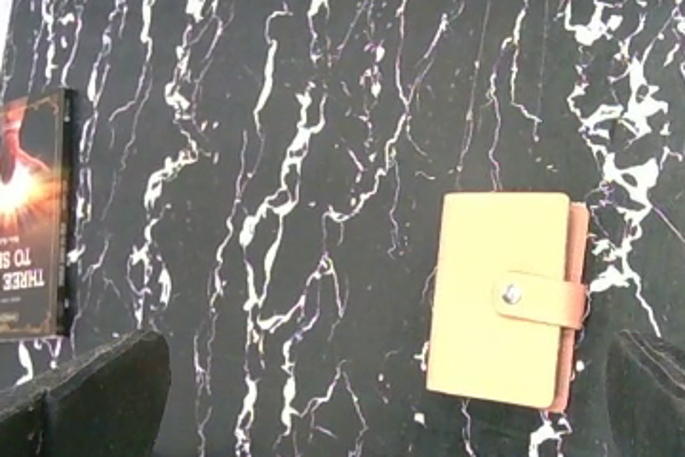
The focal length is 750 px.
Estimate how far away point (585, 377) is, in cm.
36.9
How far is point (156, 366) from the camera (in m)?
0.14
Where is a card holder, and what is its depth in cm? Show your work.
Position in the image: (510, 296)
Endpoints: (499, 401), (521, 192)
Apparent span = √((521 - 499)² + (401 - 192)²) = 210 px
Actual span ≈ 10.4 cm
Depth = focal length × actual span / apparent span = 750 × 10.4 / 210 = 37.1 cm
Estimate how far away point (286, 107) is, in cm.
49.2
